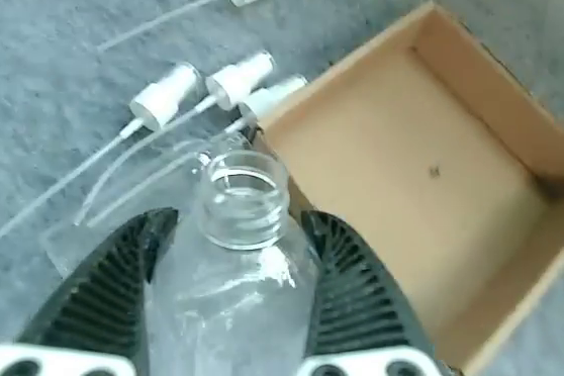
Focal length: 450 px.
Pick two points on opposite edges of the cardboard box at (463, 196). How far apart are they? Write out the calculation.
True size ≈ 15.4 cm
Opposite edges: (346, 57), (542, 289)
Size in the image = sqrt((542 - 346)^2 + (289 - 57)^2) = 304 px
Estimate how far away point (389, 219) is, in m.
0.269
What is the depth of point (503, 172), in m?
0.296
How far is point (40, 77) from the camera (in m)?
0.265
